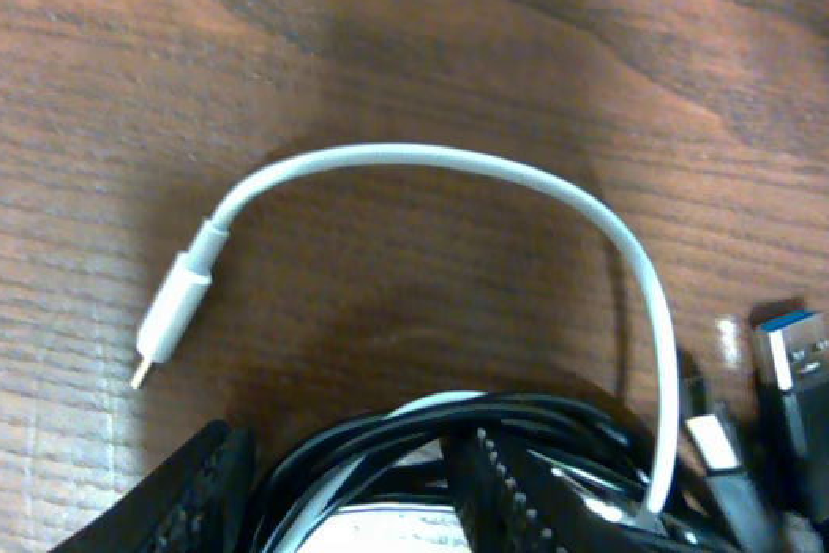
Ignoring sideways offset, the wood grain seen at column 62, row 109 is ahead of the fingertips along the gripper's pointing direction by 20mm.
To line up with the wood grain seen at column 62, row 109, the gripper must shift left.
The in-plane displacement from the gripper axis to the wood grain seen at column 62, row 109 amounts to 49mm to the left and 58mm up.
